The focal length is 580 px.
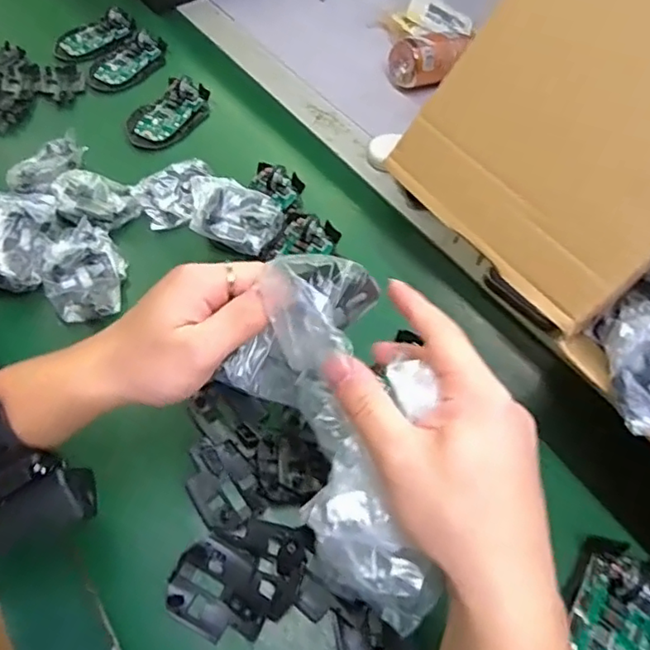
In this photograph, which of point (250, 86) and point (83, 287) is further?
point (250, 86)

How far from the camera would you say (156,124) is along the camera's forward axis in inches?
23.96

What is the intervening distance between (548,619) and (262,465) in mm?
217

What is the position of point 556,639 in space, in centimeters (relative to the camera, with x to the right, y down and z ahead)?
(9.2, 12.6, 28.3)

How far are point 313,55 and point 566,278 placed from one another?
510 millimetres

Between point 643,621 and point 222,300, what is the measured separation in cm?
33.6

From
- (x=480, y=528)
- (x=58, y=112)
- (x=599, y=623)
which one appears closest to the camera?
(x=480, y=528)

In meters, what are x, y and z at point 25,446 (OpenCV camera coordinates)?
(-0.171, 0.065, 0.317)

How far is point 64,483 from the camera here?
1.052ft

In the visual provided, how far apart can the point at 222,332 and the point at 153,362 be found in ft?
0.134

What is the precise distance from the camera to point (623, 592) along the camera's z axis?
428mm

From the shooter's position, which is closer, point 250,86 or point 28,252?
point 28,252

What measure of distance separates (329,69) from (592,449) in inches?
20.64

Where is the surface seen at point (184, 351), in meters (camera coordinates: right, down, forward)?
(-0.080, 0.012, 0.313)

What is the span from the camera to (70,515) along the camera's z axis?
0.325 metres

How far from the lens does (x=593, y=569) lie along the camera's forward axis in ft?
1.447

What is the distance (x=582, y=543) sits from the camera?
45.6 cm

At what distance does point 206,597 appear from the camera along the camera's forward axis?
16.11 inches

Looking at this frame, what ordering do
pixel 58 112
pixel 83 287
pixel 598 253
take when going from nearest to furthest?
1. pixel 598 253
2. pixel 83 287
3. pixel 58 112

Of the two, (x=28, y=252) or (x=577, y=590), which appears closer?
(x=577, y=590)

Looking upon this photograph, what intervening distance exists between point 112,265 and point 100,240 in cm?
2.8

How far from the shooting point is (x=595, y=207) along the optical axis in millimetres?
371

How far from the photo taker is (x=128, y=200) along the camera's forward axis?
53.0 centimetres
